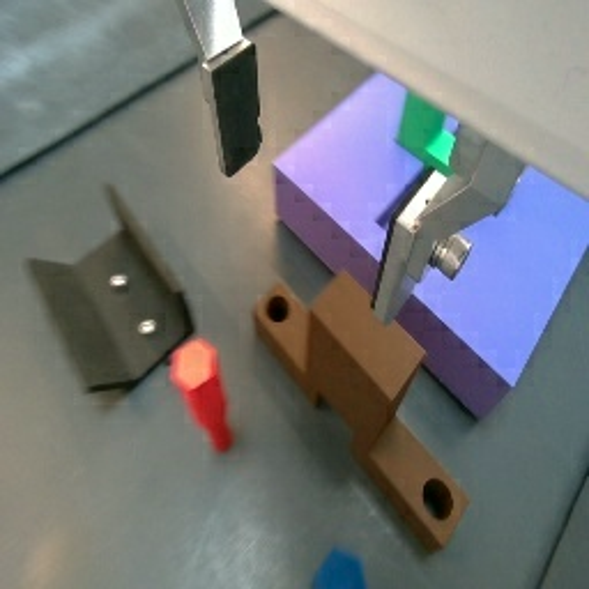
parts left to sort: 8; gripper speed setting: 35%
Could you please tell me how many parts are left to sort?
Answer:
There are 8 parts left to sort.
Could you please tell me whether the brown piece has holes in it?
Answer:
Yes, it does.
Quick one: depth of the point at 47,465? Answer in a sentence.
Answer:
It's about 10.4 in away.
Is the point at 150,387 in excess of 7 in from the lens? Answer yes or no.
Answer:
yes
In this picture, how far from the camera is the point seen at 332,166? Answer in a sentence.
Answer:
I'd say 12.7 in.
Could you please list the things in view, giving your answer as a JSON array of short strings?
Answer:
["purple block", "brown bracket-shaped piece with two holes", "red peg-like piece", "black angled bracket", "green piece", "blue piece", "gripper fingers", "grey surface"]
Quick one: how much further out is the point at 123,185 than the point at 51,491? Tell me briefly.
Answer:
Looks like 5.2 in.
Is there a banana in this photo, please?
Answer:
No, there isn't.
